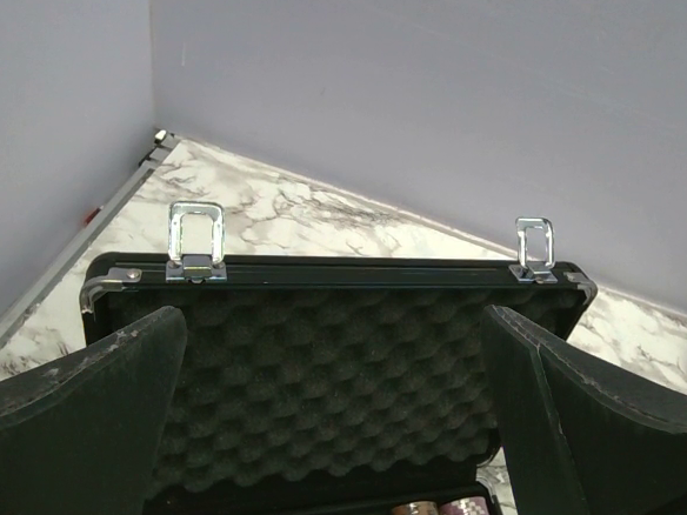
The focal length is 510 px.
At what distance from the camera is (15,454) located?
7.5 cm

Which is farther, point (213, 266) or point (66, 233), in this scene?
point (66, 233)

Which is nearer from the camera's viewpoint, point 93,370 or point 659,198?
point 93,370

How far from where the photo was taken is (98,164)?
1.918 feet

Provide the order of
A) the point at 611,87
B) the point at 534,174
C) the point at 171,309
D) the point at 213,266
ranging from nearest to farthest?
the point at 171,309 → the point at 213,266 → the point at 611,87 → the point at 534,174

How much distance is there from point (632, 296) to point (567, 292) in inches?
17.67

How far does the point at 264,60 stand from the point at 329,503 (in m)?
0.472

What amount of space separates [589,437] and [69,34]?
529 mm

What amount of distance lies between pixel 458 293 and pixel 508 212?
0.386m

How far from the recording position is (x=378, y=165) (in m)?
0.654

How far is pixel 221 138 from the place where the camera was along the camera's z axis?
68.5 cm

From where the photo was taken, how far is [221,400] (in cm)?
31.8

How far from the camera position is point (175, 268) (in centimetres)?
24.8

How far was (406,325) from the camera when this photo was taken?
314 mm

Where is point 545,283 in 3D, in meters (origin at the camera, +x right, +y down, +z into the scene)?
(0.122, 0.016, 0.304)

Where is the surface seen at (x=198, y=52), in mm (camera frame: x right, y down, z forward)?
(-172, -244, 606)

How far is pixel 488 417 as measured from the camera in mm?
402

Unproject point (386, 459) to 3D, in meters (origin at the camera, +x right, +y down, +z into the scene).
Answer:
(0.034, 0.161, 0.406)

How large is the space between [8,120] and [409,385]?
1.263ft

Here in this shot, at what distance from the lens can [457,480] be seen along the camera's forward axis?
423mm

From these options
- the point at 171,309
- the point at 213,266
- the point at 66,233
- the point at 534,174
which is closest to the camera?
the point at 171,309

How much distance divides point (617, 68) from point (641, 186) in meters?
0.153

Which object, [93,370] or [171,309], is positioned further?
[171,309]
